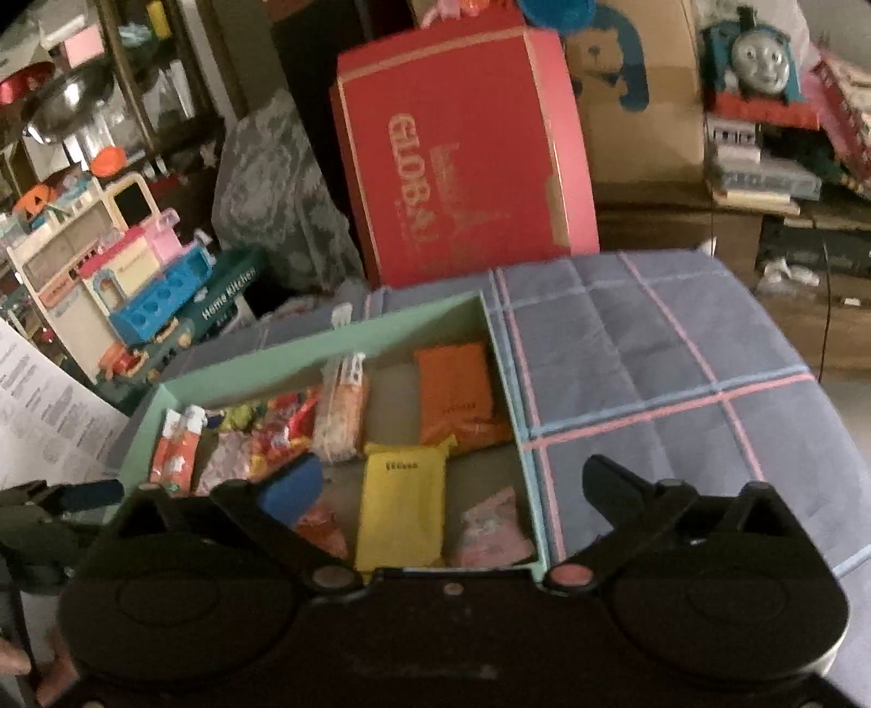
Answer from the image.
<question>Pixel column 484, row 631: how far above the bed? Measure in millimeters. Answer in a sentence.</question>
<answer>Its height is 191 mm.</answer>
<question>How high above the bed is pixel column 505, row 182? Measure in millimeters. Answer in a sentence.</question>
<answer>Its height is 76 mm.</answer>
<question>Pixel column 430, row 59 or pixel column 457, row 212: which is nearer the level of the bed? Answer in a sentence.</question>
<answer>It's pixel column 457, row 212.</answer>
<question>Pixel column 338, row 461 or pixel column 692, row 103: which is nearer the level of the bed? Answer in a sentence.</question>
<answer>It's pixel column 338, row 461.</answer>
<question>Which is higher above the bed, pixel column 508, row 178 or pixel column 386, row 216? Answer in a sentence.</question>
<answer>It's pixel column 508, row 178.</answer>
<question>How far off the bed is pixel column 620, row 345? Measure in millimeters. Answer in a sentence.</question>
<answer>Its height is 0 mm.</answer>
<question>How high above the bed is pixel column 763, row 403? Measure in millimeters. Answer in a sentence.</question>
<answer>It's 0 mm up.</answer>
